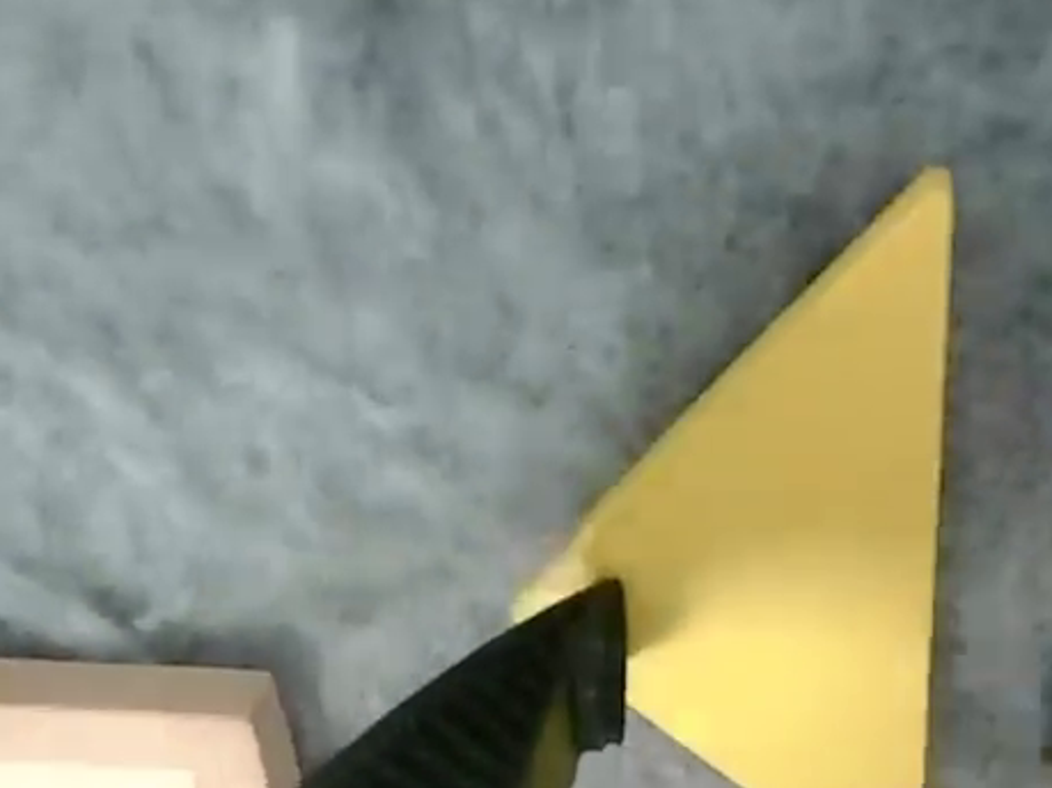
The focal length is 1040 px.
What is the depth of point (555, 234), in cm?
10.5
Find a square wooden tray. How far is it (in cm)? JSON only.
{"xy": [101, 784], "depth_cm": 14.0}
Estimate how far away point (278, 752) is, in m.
0.131
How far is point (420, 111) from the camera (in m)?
0.100
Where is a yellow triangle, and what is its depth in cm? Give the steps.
Position in the image: (768, 539)
Edges: (587, 520), (933, 536)
Apparent size = sqrt((933 - 587)^2 + (536 - 520)^2) = 346 px
True size: about 3.8 cm
Distance = focal length * true size / apparent size = 1040 * 3.8 / 346 = 11.4 cm
